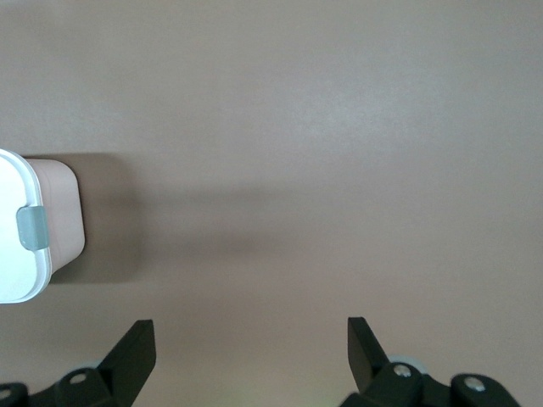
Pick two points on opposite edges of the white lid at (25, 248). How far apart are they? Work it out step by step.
Physical size ≈ 21.6 cm
Edges: (25, 161), (25, 300)
Size in the image = 300 − 161 = 139 px
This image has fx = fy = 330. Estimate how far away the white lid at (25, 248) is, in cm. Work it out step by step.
Distance = focal length × physical size ÷ size in the image = 330 × 21.6 ÷ 139 = 51.3 cm
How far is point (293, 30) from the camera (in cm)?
55.2
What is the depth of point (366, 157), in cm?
58.0
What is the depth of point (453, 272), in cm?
60.6
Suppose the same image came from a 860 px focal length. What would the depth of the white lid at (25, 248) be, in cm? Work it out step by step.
Distance = focal length × physical size ÷ size in the image = 860 × 21.6 ÷ 139 = 133.6 cm
